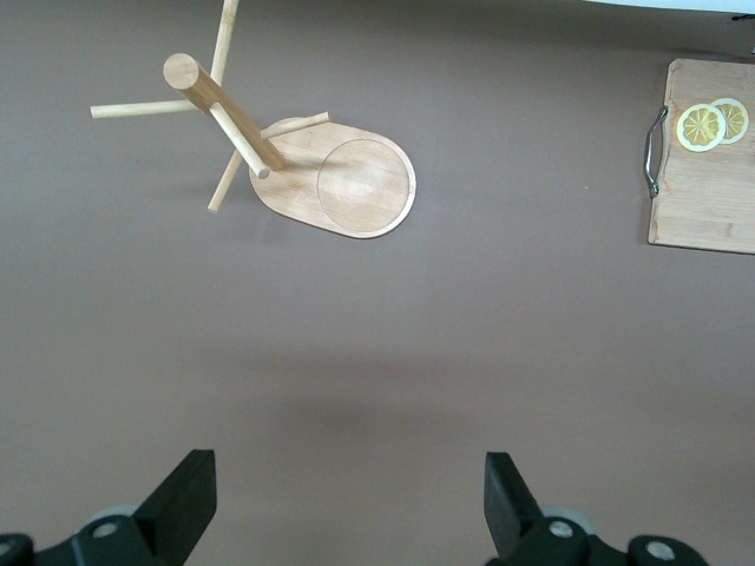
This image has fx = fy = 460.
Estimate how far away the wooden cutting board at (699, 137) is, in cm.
58.2
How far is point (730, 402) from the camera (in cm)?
61.9
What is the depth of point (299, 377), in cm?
61.9
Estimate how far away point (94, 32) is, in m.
0.59
